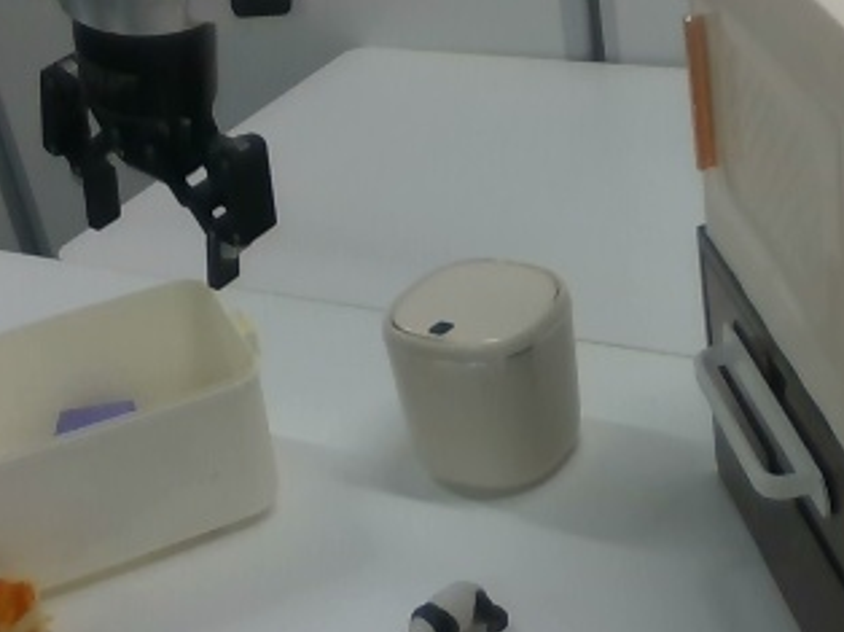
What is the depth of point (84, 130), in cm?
97.0
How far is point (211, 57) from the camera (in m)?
0.882
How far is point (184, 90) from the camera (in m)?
0.874
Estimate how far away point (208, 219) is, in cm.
92.2
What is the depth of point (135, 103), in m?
0.869
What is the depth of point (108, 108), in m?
0.875
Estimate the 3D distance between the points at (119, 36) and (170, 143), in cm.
7.0
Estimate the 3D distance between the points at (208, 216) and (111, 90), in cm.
9.1
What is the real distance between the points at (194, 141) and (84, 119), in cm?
10.7
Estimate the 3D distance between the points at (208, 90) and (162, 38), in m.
0.043
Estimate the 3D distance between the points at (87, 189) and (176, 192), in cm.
8.4
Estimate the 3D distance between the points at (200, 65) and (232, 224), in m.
0.090
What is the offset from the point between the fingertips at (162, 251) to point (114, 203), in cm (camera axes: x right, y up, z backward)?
-3.2, 3.1, -1.1
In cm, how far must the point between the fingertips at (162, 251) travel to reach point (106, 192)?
4.9
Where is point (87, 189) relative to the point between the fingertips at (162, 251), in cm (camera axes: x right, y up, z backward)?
-4.2, 3.5, 1.2
